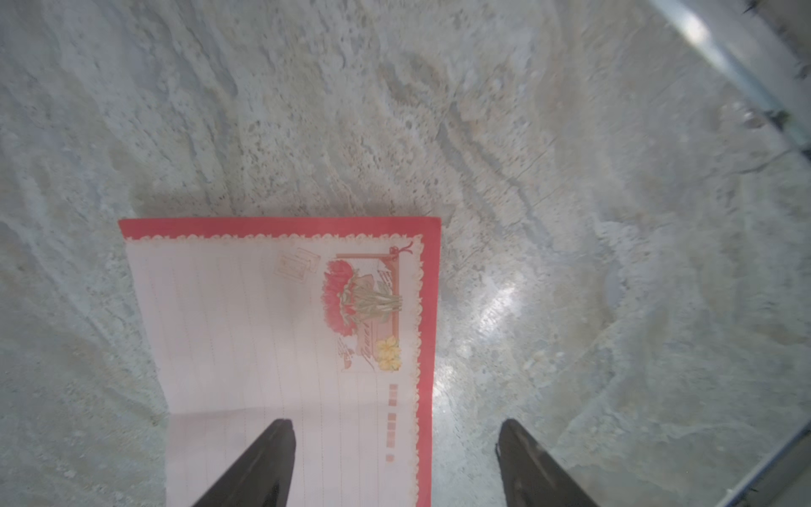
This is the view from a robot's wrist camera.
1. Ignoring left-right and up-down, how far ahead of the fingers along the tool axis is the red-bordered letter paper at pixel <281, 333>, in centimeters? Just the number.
3.9
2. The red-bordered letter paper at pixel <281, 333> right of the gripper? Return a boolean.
False
